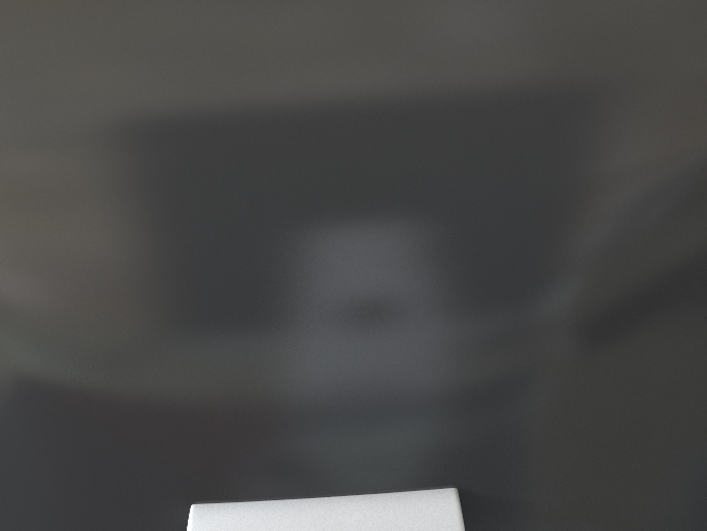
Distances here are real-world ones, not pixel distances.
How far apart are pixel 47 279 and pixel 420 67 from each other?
0.16 meters

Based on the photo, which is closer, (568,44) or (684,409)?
(568,44)

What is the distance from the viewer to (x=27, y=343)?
1.13 ft

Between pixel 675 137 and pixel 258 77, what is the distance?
0.15 metres

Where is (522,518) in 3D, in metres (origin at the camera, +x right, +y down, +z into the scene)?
(0.07, 0.10, 0.37)

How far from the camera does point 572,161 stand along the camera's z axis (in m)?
0.33

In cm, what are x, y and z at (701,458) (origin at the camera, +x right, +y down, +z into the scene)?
(14, 8, 36)

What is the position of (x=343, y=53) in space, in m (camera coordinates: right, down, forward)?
(0.00, -0.08, 0.32)

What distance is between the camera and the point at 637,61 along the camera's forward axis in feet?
1.05

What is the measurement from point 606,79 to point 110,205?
185mm

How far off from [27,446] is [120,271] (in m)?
0.08

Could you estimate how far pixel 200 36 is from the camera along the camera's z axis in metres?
0.32

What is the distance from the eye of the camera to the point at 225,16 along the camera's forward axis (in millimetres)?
322

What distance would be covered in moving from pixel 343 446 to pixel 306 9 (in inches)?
6.5

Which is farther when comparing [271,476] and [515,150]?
[271,476]

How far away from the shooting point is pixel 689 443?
0.36m

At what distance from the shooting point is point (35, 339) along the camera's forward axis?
34 cm

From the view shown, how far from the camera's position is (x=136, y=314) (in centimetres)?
34

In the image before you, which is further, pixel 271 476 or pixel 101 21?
pixel 271 476

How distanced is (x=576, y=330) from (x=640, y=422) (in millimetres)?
49

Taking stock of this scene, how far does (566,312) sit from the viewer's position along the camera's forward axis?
338 millimetres
